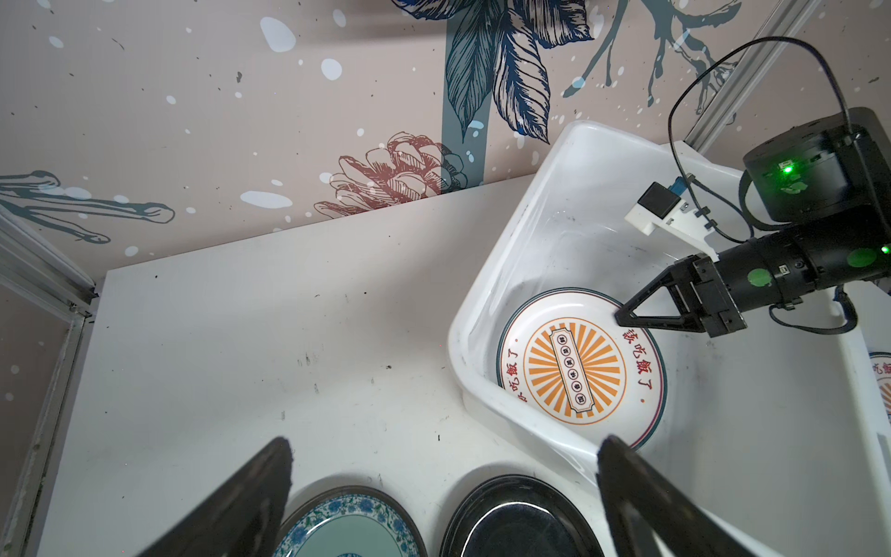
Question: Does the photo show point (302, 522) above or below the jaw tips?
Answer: In the photo, point (302, 522) is below the jaw tips.

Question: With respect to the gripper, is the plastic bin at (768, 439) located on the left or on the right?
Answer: Right, that's it.

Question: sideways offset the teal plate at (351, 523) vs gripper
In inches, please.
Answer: Just about 3.3 in to the left.

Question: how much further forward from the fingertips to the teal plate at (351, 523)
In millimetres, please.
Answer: 100 mm in the pointing direction.

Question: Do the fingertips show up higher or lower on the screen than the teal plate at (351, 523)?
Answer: The fingertips are higher in the image.

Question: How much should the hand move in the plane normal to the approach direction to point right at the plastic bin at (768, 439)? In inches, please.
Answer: Go 11.8 in to the right and 6.6 in down.

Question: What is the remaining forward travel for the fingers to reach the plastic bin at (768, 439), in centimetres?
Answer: About 12.5 cm, forward only.

